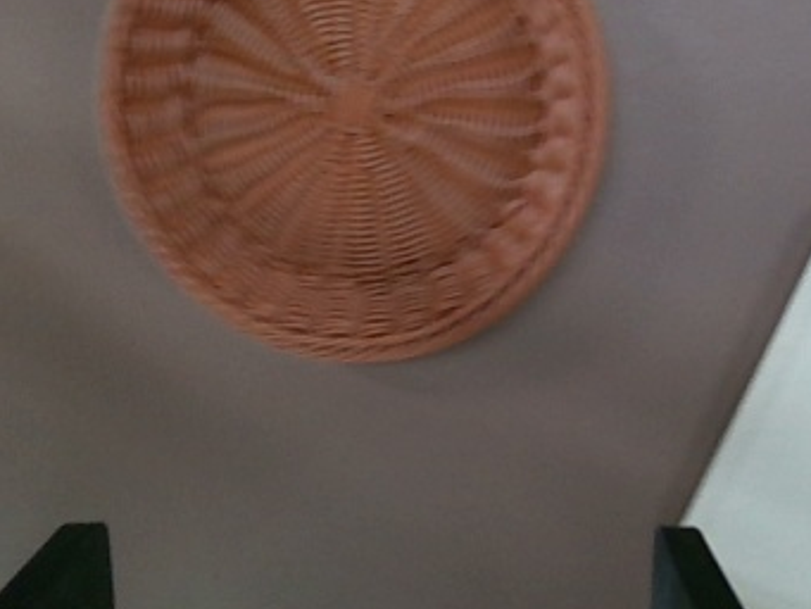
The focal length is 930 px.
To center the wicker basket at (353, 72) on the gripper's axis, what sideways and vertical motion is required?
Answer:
Left by 48 mm, up by 87 mm
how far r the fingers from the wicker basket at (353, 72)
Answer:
Approximately 419 mm
